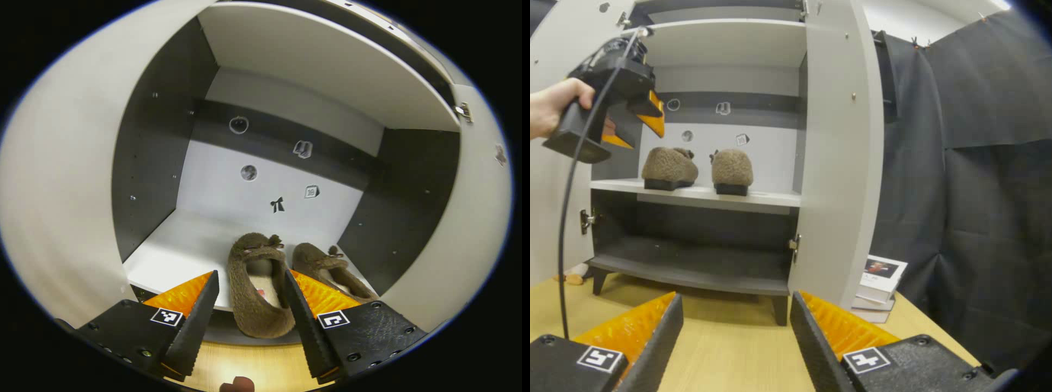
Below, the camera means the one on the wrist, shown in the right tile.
Q1. Give me the direct distance from point [732, 374] to point [930, 167]. Use cm. Return JSON.
A1. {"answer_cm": 117}

Q2. Is it the case that point [611, 336] lies farther from the camera than point [590, 351]? Return JSON.
A2. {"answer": true}

Q3. Between point [590, 351] and point [630, 177], what's the distance? Use cm. Return JSON.
A3. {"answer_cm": 71}

Q4. Find the depth of point [879, 213]. Use cm. Return JSON.
A4. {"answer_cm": 107}

Q5. Camera distance of point [754, 162]? Use cm. Return JSON.
A5. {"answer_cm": 72}

Q6. which of point [930, 167] and point [732, 374] does the camera see from farther away
Return JSON.
A6. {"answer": "point [930, 167]"}

